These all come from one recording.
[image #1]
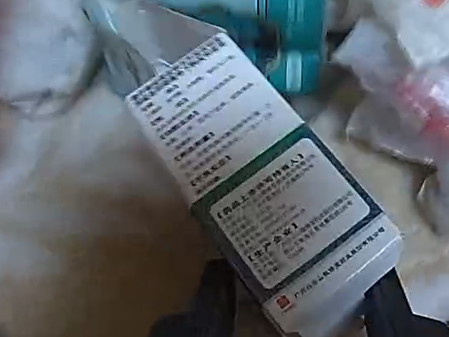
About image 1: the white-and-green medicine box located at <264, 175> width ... 3.3 centimeters
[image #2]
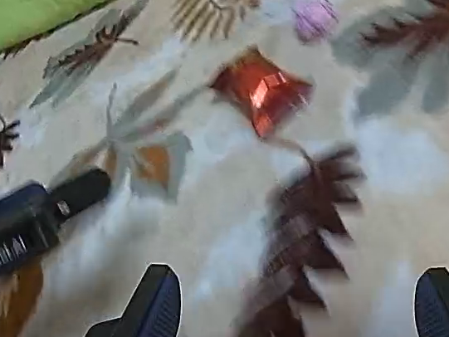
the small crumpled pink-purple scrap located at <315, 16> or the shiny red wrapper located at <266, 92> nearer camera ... the shiny red wrapper
